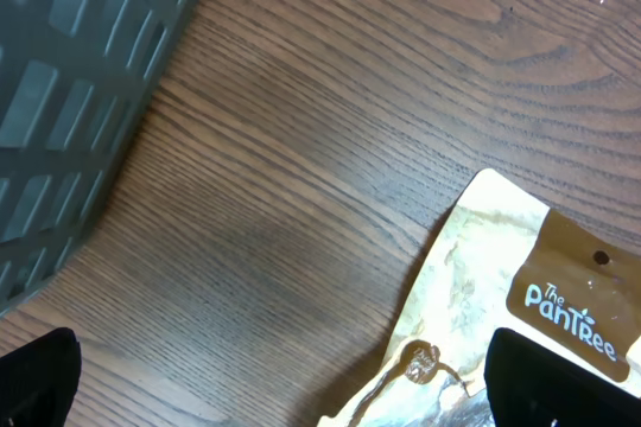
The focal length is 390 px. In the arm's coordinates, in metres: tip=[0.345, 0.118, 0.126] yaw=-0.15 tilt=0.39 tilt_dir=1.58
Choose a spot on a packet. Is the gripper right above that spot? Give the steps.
Packet: pixel (519, 273)
Going straight down, the gripper lands at: (289, 256)
Error right in the image: about 0.121 m
Error up in the image: about -0.003 m
Image right, in the arm's axes = (cos(yaw), sin(yaw)) = (cos(-0.15), sin(-0.15)) = (0.989, -0.149)
Image up, in the arm's axes = (-sin(yaw), cos(yaw)) = (0.149, 0.989)
Move = error right * image right + error up * image up = 0.121 * (0.989, -0.149) + (-0.003) * (0.149, 0.989) = (0.119, -0.021) m
New position = tip + move = (0.345, 0.118) + (0.119, -0.021) = (0.464, 0.097) m
Length of the move = sqrt(0.119^2 + (-0.021)^2) = 0.121 m
Lined up (within 0.02 m)? 0.121 >= 0.02, so no
